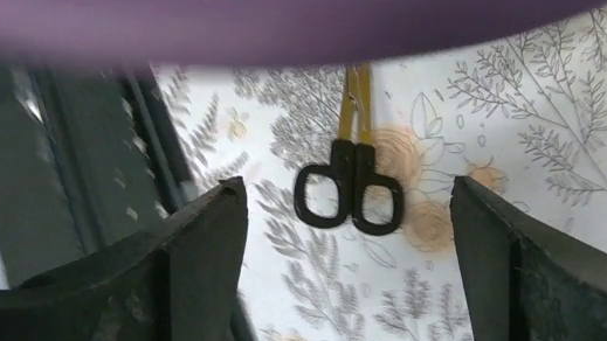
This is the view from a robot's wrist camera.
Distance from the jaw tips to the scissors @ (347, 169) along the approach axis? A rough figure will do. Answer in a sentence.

Ignoring sideways offset, the scissors @ (347, 169) is ahead of the fingertips along the tool axis by 8 centimeters.

